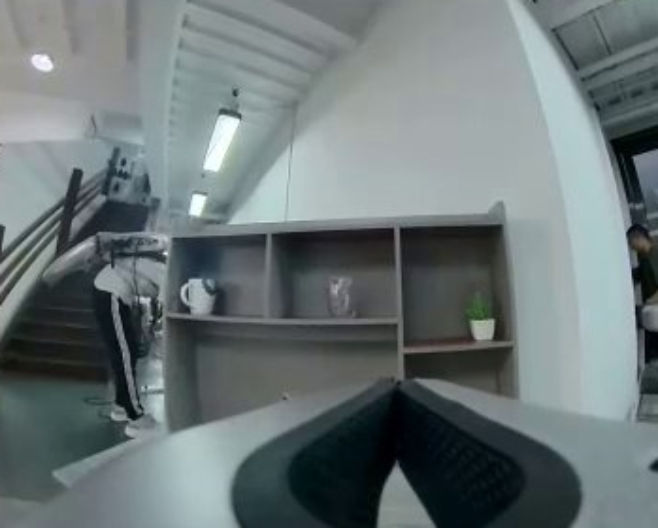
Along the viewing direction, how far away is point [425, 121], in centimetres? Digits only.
99.7
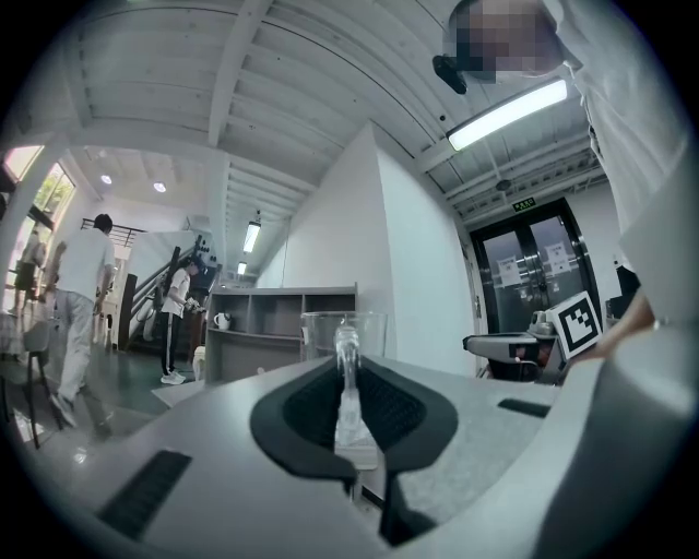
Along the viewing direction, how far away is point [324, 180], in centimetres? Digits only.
181.2
